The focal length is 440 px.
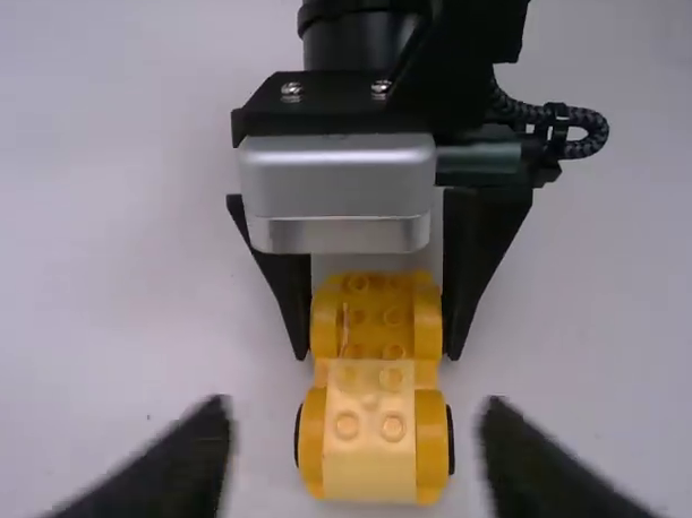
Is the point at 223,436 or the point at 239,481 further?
the point at 239,481

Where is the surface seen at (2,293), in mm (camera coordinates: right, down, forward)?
(-194, 20, 250)

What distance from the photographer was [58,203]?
27.9 centimetres

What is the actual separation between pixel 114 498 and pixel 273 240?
6.3 cm

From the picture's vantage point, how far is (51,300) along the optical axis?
0.800 ft

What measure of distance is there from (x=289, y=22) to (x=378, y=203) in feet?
0.997

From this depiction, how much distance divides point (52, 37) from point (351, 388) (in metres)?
0.398

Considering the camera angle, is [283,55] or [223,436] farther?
[283,55]

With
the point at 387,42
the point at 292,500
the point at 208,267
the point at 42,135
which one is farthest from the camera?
the point at 42,135

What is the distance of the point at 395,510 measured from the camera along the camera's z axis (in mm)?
176

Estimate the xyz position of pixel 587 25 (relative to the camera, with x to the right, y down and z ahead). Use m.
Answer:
(0.167, -0.162, 0.302)

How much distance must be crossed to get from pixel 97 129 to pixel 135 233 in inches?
4.05

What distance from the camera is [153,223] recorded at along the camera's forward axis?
0.262m

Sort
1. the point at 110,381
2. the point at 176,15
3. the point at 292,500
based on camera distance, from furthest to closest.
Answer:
the point at 176,15 > the point at 110,381 > the point at 292,500

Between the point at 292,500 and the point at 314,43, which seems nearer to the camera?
the point at 314,43

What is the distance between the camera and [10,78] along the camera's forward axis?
350mm

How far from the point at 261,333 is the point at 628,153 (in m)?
0.226

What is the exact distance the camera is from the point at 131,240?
0.257 meters

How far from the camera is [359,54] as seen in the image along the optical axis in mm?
150

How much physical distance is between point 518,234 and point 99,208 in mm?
246

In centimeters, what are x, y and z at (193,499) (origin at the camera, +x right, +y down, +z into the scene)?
(-2.6, 4.1, 7.5)

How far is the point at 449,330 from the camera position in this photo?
0.181 meters

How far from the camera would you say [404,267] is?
227 mm
